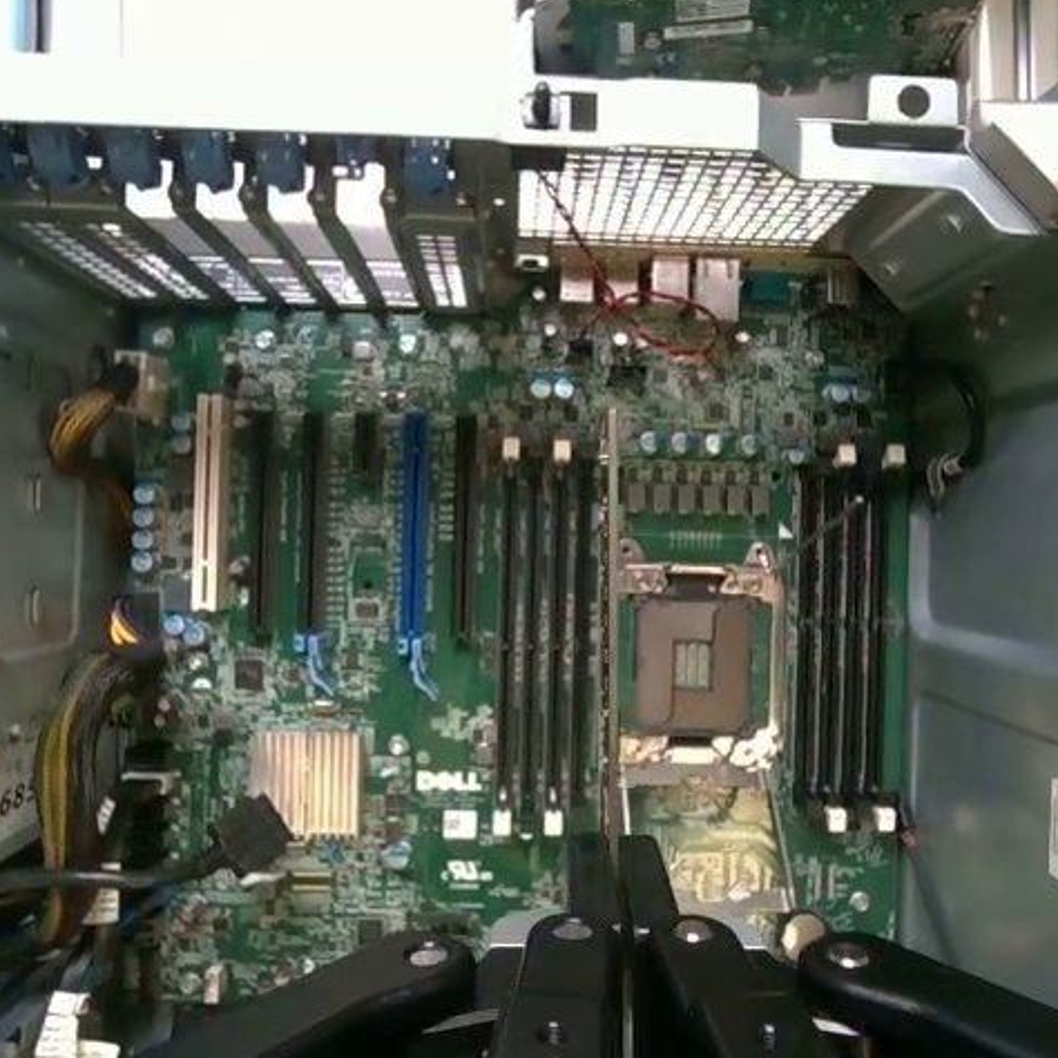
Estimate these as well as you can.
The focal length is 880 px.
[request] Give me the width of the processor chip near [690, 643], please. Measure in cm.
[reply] That'd be about 4.7 cm.
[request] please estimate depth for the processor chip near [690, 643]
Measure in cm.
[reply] Close to 36.7 cm.
